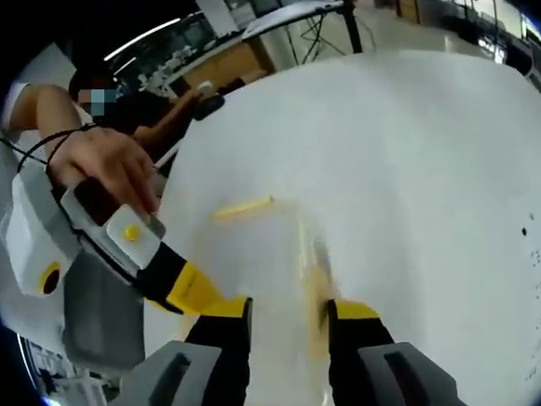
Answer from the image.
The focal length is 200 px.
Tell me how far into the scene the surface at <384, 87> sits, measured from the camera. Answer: Approximately 26.4 centimetres.
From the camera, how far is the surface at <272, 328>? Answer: Close to 17.3 centimetres.
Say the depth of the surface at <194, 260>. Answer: Roughly 25.9 centimetres from the viewpoint.
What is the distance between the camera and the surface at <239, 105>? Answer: That's 41.6 centimetres.
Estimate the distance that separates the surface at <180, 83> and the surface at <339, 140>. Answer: About 209.8 centimetres.
